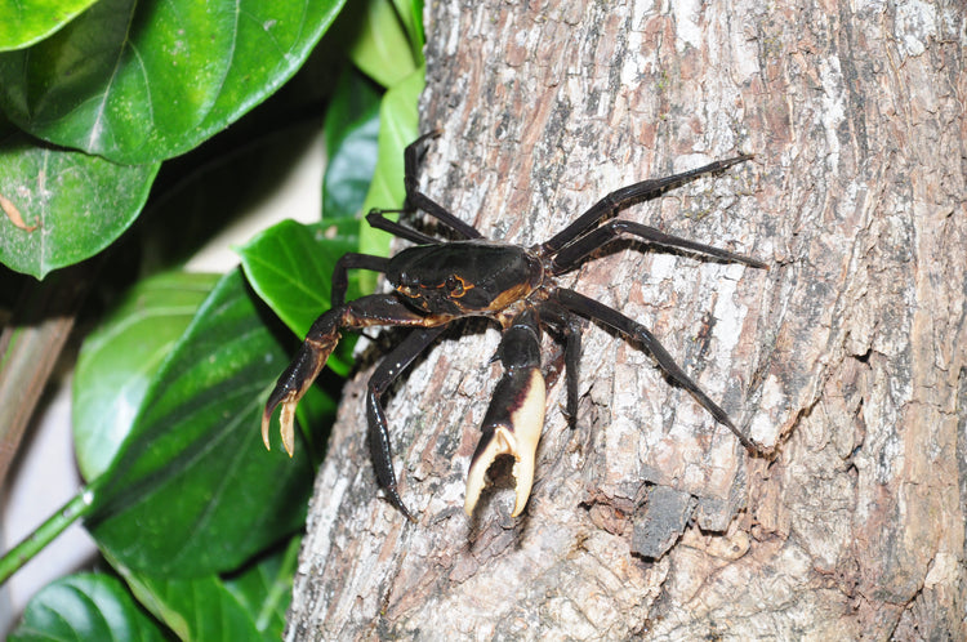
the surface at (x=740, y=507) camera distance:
24.9 centimeters.
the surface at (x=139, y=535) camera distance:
31.3 centimeters.
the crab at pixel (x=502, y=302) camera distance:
27.1 centimeters.
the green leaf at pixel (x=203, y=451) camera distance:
31.6 centimeters.
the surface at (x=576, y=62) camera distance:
27.6 centimeters.
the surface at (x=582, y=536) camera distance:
25.4 centimeters.
